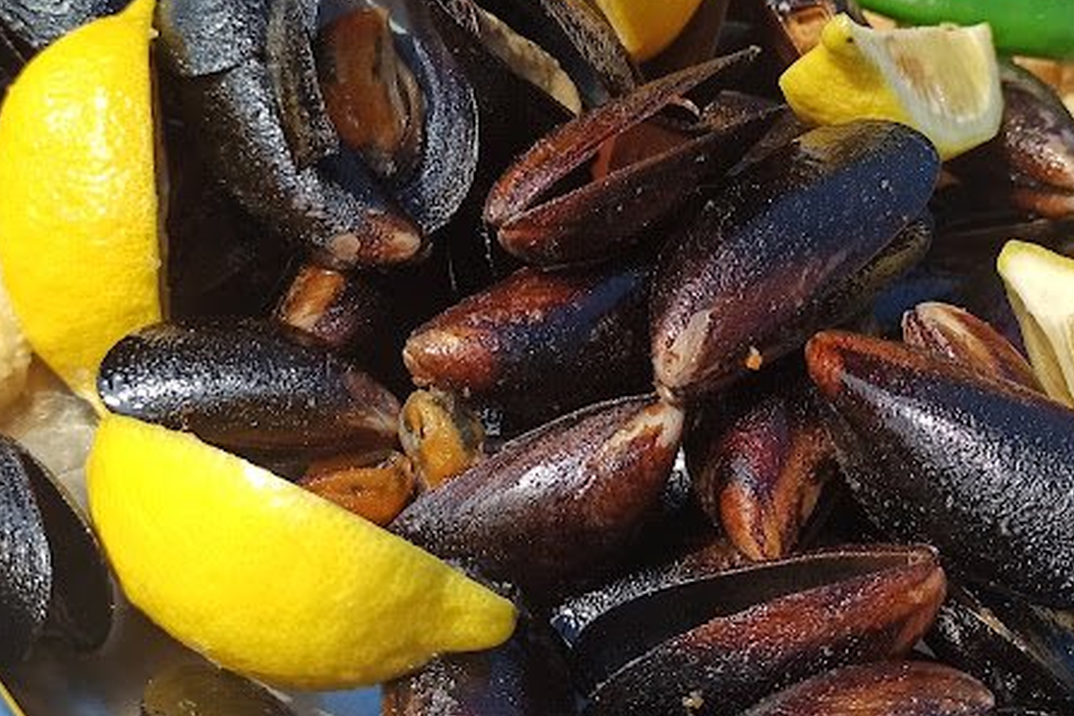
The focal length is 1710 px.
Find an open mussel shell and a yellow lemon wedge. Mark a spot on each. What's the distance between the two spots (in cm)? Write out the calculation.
Open mussel shell: at (743, 642), depth ≈ 29.3 cm
Yellow lemon wedge: at (272, 565), depth ≈ 28.6 cm
Gap in the image plane ≈ 8.0 cm
Depth gap = 29.3 - 28.6 = 0.7 cm
Distance = sqrt(gap in the image plane^2 + depth gap^2) = sqrt(8.0^2 + 0.7^2) = 8.0 cm
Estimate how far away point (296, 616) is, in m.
0.288
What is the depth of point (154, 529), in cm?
29.6
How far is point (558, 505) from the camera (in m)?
0.311
